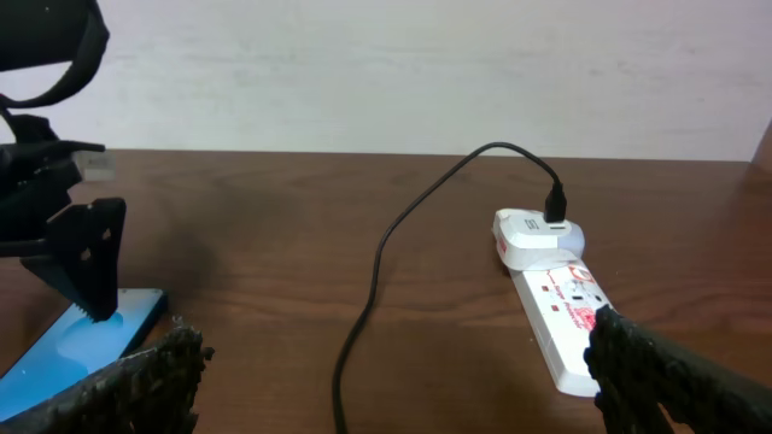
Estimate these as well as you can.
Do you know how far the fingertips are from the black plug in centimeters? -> 28.4
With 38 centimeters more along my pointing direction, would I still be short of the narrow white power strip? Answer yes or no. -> no
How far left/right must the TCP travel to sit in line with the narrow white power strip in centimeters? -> right: 14.2
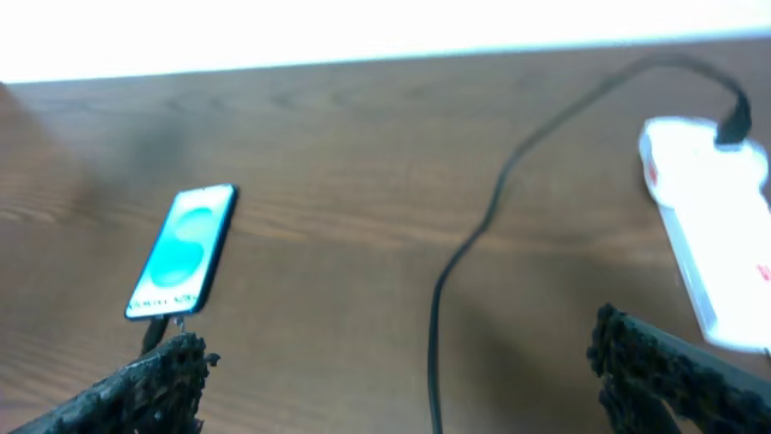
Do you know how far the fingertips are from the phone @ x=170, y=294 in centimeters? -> 32.3
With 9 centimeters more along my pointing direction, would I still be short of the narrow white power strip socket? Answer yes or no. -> yes
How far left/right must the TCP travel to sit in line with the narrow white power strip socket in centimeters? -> right: 23.3
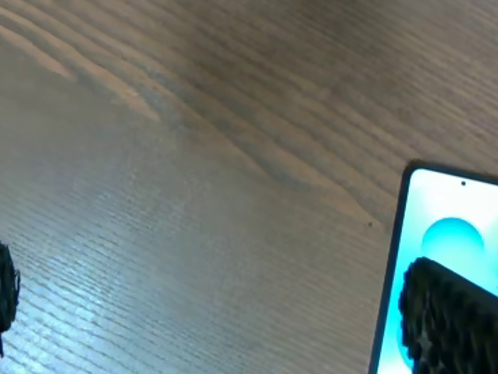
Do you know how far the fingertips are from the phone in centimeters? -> 25.0
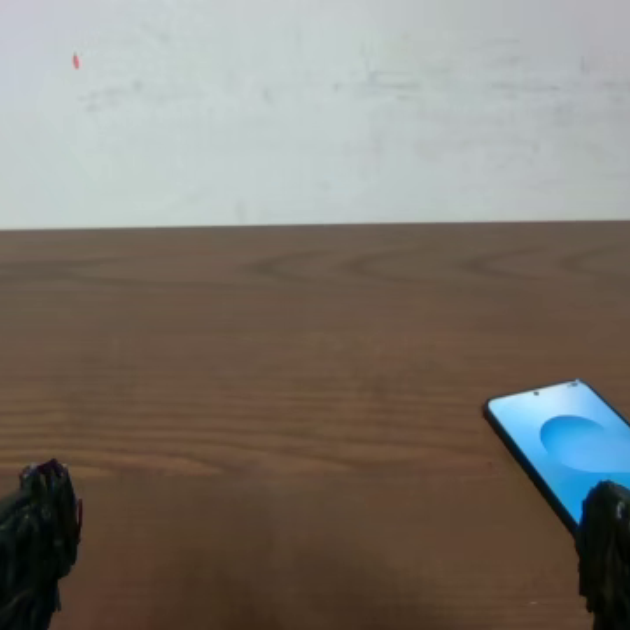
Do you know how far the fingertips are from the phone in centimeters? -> 27.5
